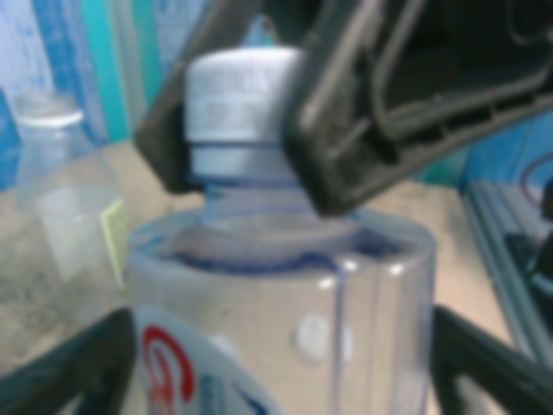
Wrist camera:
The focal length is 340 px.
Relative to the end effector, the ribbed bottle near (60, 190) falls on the left.
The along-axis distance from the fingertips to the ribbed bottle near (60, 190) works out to 14.7 cm.
